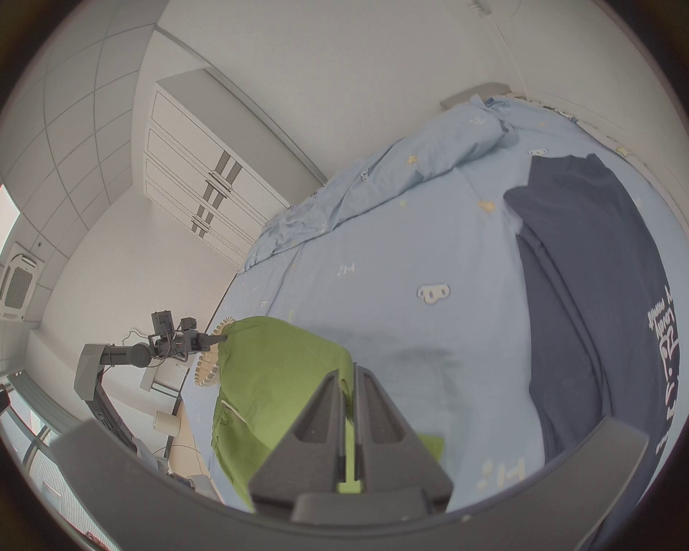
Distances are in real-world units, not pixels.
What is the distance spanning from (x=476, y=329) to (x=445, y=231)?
0.631 ft

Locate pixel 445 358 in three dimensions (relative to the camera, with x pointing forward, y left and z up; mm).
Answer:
(206, -129, -105)

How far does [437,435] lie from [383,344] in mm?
148

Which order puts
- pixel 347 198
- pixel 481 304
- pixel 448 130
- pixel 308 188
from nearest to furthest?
pixel 481 304 → pixel 448 130 → pixel 347 198 → pixel 308 188

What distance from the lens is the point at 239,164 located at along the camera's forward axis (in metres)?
1.090

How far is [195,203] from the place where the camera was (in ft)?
4.948

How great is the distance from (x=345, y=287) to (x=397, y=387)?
0.241 m

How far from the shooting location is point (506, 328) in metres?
0.175

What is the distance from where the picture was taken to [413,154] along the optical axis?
1.499 feet

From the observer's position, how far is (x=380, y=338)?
287mm

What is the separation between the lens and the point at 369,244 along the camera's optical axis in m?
0.452

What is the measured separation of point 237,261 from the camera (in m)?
2.281

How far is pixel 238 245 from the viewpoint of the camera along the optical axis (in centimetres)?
195.8

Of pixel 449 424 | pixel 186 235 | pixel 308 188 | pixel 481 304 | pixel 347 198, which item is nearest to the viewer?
pixel 449 424

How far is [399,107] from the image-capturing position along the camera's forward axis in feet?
3.212

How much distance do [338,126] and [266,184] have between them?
712 millimetres

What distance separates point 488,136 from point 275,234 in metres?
0.945

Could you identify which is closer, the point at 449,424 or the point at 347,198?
the point at 449,424

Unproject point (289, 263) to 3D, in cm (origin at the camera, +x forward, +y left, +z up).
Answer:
(71.3, 21.4, 4.8)

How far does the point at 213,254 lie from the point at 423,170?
103.75 inches

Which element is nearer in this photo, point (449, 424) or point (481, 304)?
point (449, 424)

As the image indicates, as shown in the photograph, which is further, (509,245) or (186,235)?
(186,235)

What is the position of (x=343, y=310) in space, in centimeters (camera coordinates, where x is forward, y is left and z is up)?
(37.9, 0.0, -7.0)
